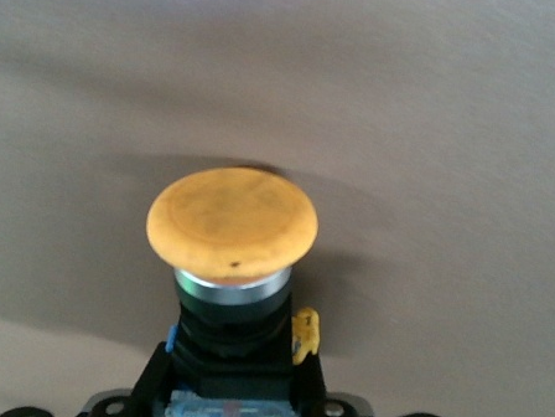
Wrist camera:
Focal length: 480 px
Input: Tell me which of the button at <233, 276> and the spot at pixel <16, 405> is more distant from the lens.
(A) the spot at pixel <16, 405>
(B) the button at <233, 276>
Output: (A) the spot at pixel <16, 405>
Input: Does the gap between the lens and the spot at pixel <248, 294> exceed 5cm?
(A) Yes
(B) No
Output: (A) Yes
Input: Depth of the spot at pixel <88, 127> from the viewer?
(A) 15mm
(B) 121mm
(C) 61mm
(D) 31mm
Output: (B) 121mm
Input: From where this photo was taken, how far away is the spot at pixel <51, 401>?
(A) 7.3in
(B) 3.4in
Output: (A) 7.3in
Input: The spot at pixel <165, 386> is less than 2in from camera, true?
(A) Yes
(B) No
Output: (B) No
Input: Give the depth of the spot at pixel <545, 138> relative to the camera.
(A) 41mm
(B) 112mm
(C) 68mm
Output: (B) 112mm
